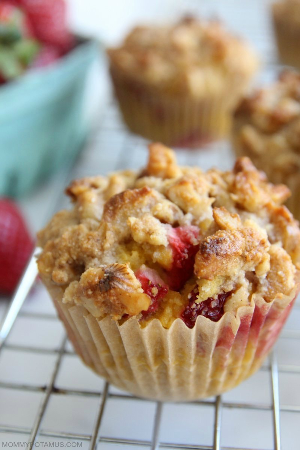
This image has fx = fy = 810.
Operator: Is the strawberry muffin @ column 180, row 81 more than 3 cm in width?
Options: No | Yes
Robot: Yes
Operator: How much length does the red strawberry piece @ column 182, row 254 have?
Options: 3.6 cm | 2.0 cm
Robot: 2.0 cm
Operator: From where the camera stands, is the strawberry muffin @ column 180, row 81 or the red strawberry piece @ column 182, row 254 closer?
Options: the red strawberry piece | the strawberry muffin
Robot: the red strawberry piece
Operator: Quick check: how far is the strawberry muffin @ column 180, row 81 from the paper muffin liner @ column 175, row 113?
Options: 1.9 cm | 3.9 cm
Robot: 1.9 cm
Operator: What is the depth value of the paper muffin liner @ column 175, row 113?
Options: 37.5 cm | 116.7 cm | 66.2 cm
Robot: 37.5 cm
